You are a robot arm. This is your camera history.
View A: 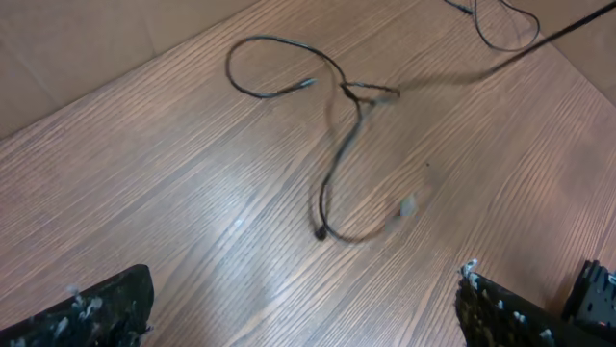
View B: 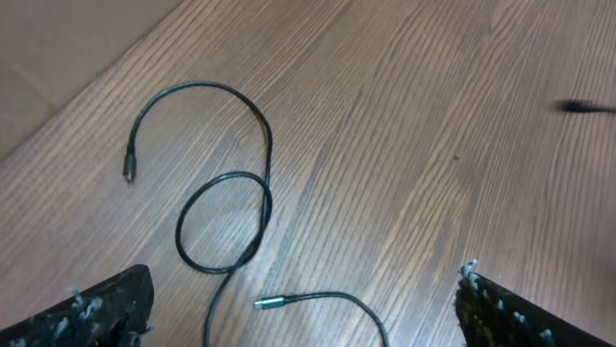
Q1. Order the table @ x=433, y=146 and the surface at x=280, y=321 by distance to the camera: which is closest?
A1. The surface at x=280, y=321 is in front.

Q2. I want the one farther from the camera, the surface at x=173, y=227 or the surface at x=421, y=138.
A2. The surface at x=421, y=138 is deeper.

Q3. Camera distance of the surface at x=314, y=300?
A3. Approximately 32.1 centimetres.

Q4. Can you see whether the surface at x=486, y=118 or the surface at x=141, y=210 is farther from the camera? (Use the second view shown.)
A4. The surface at x=486, y=118 is deeper.

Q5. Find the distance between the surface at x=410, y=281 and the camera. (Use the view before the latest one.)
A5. I'd estimate 46.8 centimetres.

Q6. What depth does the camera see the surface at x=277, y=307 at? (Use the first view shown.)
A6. That's 41.0 centimetres.

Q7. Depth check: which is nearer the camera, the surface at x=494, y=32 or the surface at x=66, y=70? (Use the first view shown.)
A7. Looks like the surface at x=66, y=70.

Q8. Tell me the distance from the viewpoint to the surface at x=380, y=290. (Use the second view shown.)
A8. 33.7 centimetres.

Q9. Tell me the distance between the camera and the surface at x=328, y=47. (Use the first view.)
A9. About 56.2 centimetres.

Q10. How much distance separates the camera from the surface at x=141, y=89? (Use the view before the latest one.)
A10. 45.2 centimetres or so.

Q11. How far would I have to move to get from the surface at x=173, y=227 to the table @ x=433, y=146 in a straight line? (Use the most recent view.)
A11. Close to 32.8 centimetres.

